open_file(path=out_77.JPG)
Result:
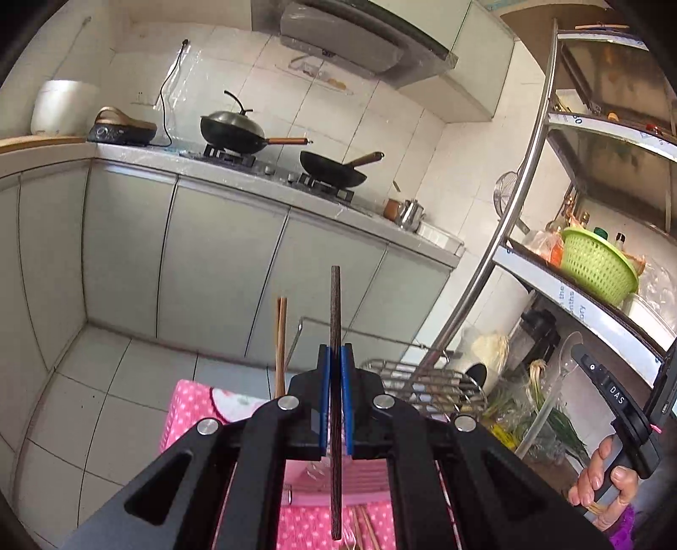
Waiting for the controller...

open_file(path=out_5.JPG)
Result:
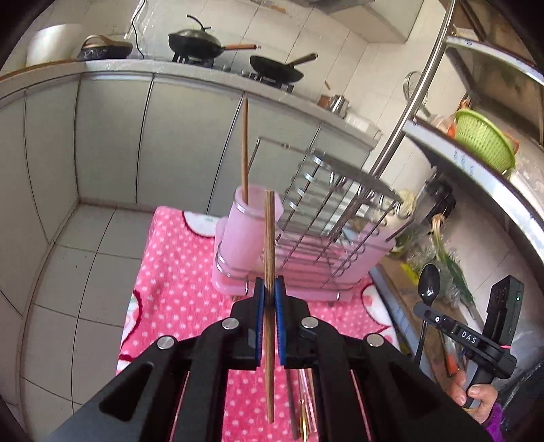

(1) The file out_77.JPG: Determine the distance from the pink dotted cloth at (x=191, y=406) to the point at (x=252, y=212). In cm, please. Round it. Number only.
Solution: 64
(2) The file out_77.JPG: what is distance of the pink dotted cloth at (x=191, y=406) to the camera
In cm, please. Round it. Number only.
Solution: 32
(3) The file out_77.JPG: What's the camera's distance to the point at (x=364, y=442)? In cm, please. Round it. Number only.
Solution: 7
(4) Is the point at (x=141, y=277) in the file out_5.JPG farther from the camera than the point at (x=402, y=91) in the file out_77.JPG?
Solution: no
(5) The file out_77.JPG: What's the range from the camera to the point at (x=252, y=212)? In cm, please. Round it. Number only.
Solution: 80
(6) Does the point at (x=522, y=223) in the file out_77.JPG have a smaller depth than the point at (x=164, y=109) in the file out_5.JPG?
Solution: yes
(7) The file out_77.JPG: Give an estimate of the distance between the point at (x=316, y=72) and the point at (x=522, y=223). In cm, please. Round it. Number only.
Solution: 125
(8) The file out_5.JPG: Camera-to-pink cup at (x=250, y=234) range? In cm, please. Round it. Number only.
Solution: 25
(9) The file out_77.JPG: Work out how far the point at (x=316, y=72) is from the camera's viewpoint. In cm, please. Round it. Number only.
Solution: 104
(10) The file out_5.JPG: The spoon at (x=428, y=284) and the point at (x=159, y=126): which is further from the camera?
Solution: point at (x=159, y=126)
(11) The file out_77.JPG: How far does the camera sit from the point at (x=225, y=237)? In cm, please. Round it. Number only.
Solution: 81
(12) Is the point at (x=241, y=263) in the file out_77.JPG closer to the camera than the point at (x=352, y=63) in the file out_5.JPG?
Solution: yes
